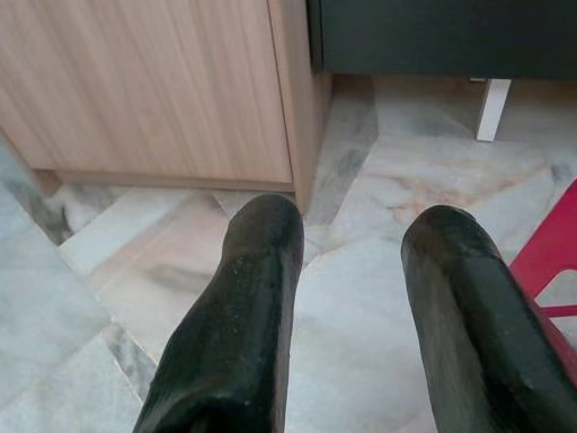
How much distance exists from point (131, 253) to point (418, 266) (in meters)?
0.871

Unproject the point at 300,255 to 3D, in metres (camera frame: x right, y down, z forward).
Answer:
(0.003, 0.009, 0.103)

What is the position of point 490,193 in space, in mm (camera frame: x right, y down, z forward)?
(412, -47, 900)

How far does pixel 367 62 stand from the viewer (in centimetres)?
81.6

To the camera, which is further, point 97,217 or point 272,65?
point 97,217

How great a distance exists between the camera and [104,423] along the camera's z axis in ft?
2.277

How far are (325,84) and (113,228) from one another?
1.774ft

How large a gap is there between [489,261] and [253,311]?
0.130 feet

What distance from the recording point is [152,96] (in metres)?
0.753

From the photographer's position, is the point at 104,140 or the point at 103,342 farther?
the point at 104,140

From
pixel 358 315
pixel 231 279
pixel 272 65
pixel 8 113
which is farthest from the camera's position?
pixel 8 113

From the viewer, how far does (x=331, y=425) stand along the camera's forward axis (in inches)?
25.50

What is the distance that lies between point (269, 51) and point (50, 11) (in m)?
0.321

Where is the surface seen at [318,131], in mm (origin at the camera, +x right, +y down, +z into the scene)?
(65, -181, 967)

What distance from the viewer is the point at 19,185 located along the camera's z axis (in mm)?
1064

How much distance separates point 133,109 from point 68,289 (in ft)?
1.152

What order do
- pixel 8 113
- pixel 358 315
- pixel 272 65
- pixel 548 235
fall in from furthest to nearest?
1. pixel 8 113
2. pixel 358 315
3. pixel 272 65
4. pixel 548 235

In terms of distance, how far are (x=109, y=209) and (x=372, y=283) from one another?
0.568 meters

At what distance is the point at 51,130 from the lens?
86.2 cm

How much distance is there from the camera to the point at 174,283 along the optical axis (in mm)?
839

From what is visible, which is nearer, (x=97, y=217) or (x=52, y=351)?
(x=52, y=351)

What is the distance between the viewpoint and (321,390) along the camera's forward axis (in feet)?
2.241

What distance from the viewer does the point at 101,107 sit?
0.795m
